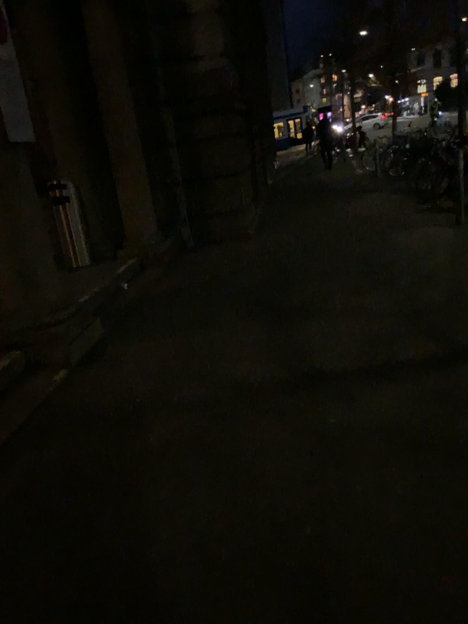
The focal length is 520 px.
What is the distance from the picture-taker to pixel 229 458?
7.99ft

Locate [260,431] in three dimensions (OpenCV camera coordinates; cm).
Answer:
(14, 64, 262)

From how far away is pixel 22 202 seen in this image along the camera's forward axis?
3.53 m

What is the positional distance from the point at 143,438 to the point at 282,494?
862 mm

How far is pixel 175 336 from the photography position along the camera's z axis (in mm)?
4020

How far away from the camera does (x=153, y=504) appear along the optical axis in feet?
7.16

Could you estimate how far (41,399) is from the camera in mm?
3234

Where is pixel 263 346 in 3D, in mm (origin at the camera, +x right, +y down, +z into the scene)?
(214, 289, 3637)

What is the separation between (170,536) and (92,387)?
5.07ft

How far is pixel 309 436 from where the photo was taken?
99.8 inches

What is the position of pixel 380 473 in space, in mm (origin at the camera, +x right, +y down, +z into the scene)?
(629, 716, 2203)

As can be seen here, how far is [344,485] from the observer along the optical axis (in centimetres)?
216

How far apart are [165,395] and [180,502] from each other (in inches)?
39.6

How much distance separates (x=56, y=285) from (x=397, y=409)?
256 cm

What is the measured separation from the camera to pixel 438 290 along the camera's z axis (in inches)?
167

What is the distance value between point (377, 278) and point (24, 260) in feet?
10.0

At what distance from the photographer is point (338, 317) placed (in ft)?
13.1
